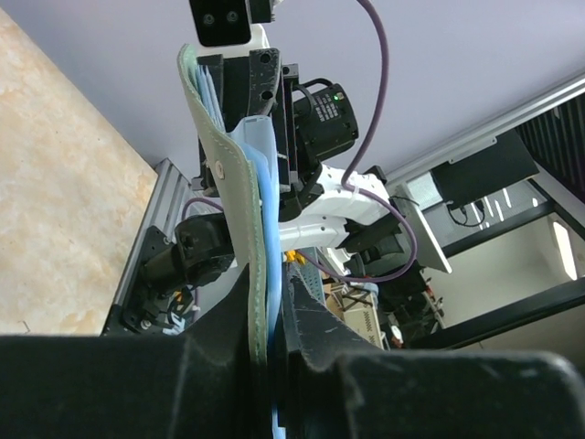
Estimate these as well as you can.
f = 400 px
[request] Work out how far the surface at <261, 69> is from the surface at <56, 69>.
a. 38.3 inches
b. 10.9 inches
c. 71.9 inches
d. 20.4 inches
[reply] d
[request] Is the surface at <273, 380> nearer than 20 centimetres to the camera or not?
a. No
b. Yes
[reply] b
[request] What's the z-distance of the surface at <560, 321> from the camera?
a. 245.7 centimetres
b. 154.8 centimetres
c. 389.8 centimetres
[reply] c
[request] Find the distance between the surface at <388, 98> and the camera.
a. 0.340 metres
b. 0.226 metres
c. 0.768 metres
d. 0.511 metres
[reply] c
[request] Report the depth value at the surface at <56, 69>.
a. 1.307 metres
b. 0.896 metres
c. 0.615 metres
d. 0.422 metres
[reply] c
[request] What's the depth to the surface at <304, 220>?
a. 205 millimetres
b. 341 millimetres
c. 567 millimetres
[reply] c
